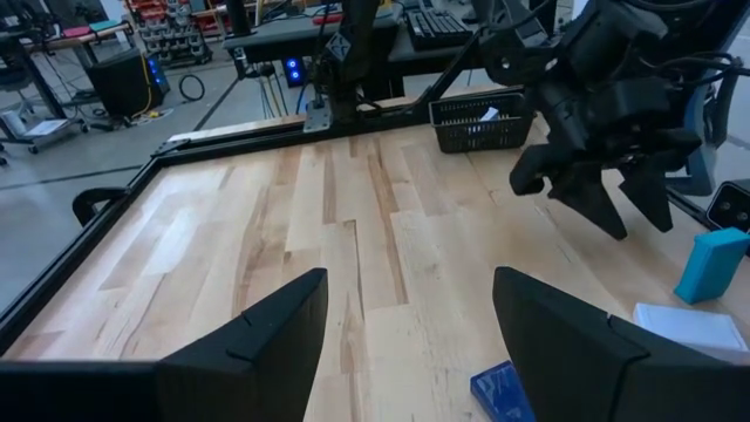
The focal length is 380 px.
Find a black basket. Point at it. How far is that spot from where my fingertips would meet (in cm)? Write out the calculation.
Where the fingertips would meet: at (413, 281), depth ≈ 11.0 cm
Black basket: at (466, 135), depth ≈ 57.8 cm
Ahead = object depth - fingertip depth = 57.8 - 11.0 = 46.8 cm
Right of the fingertips ≈ 12.5 cm
Down from the fingertips ≈ -14.0 cm
Distance = √(ahead² + right² + down²) = √(46.8² + 12.5² + (-14.0)²) = 50.4 cm
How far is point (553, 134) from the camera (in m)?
0.376
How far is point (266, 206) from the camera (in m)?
0.540
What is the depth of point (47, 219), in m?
2.481
